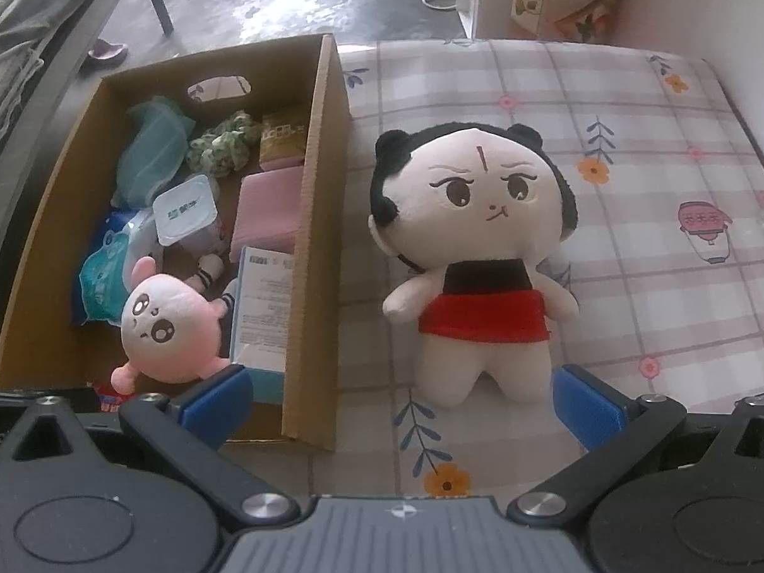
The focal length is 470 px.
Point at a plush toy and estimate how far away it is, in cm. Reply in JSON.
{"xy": [469, 203], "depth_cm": 32.4}
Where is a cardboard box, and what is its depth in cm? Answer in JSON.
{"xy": [41, 351], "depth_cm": 33.1}
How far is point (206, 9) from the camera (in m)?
1.366
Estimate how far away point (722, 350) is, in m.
0.353
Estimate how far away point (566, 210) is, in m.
0.345
